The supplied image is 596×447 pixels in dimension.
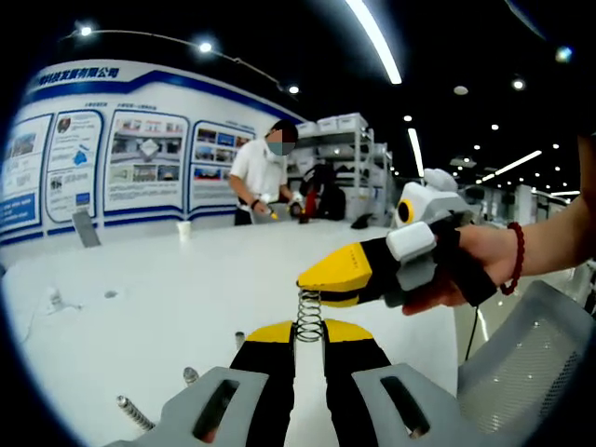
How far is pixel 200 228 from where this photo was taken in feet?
7.193

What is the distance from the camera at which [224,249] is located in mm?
729

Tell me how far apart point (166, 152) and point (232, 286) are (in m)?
2.027

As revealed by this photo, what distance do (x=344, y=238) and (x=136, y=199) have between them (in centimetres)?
199.3

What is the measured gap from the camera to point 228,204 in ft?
8.179

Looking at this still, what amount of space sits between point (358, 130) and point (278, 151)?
1154mm

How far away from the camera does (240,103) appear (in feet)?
7.500

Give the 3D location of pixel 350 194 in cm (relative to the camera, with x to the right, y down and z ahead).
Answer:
(60.1, -43.3, 243.6)

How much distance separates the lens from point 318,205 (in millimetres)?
2556

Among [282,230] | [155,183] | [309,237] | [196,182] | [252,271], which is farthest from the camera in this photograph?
[196,182]

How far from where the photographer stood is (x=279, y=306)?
362mm

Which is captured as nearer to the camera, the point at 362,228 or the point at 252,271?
the point at 252,271

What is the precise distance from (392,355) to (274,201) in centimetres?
150.4

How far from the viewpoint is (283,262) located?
63.1cm

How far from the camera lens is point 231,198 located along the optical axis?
251.1cm

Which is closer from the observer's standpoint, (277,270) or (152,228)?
(277,270)

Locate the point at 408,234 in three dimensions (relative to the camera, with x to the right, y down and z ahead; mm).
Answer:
(71, 4, 120)

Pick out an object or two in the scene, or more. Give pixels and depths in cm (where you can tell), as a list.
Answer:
- person (265, 171): 146.4 cm
- spring (309, 318)
- grey chair (531, 354)
- pin (133, 412)
